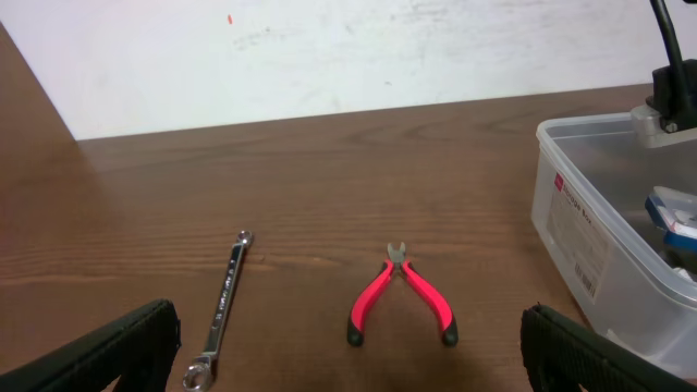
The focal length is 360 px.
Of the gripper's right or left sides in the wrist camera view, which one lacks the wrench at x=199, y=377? Right
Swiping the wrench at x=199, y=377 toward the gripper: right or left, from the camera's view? Right
